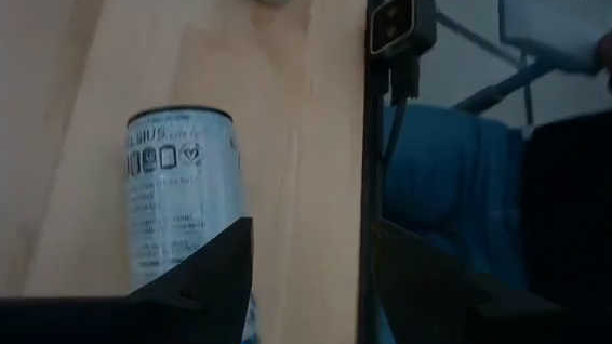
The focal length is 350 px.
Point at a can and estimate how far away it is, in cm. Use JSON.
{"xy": [184, 184], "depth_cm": 15.5}
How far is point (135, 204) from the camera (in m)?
0.158
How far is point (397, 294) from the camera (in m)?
0.087
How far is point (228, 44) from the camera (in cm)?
24.2
